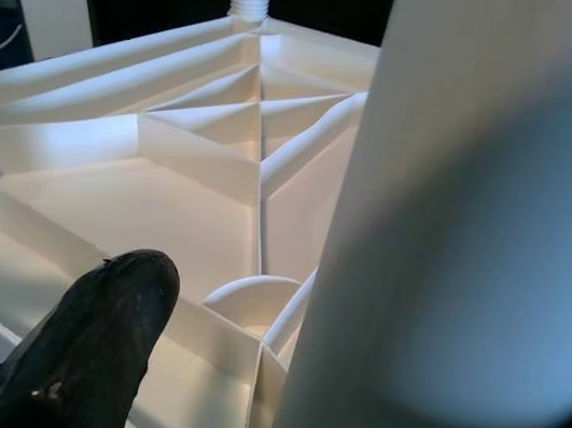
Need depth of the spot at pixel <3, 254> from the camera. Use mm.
189 millimeters
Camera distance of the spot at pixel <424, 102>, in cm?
4.2 centimeters
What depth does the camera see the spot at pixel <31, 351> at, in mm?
60 millimeters
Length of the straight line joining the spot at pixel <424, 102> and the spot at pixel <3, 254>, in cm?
20.6 centimeters
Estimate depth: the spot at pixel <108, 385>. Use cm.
6.5 centimeters
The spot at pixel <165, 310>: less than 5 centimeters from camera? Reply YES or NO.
NO
